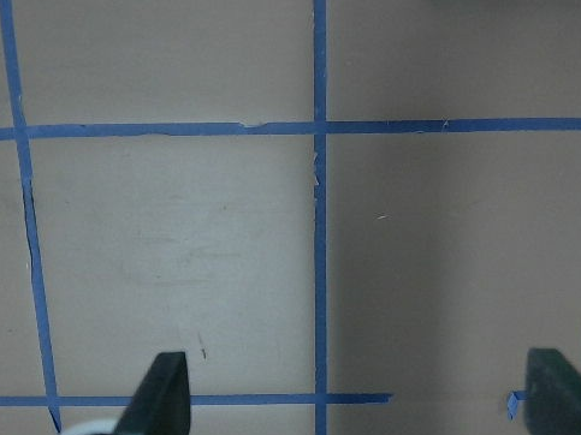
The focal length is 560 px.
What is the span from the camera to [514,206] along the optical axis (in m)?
0.45

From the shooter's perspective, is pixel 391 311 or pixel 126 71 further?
pixel 391 311

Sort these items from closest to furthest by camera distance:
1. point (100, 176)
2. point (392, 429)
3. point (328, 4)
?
point (328, 4) → point (100, 176) → point (392, 429)

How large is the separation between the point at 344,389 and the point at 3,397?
0.30m

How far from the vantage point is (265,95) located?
17.37 inches

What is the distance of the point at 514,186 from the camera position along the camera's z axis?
44.8 centimetres

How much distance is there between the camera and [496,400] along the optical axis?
486 millimetres

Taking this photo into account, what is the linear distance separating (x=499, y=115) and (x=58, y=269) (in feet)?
1.25

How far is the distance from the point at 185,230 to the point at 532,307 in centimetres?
29.8

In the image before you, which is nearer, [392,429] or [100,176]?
[100,176]

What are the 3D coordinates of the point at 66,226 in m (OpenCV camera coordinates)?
(-0.183, 0.008, 0.469)

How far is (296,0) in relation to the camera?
0.43 metres

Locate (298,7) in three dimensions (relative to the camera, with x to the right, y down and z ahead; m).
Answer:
(0.006, -0.158, 0.427)

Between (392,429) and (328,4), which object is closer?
(328,4)

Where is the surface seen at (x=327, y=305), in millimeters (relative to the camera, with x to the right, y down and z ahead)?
(32, 75, 474)

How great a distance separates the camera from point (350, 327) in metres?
0.48

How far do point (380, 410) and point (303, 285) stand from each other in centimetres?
13.5

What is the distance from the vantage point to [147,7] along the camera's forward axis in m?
0.43

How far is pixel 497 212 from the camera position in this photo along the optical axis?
452mm

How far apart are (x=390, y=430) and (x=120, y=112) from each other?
35.5 centimetres

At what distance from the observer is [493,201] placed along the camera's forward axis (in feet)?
1.48

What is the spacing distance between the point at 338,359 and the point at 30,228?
0.915ft

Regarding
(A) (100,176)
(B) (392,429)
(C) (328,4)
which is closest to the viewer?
(C) (328,4)
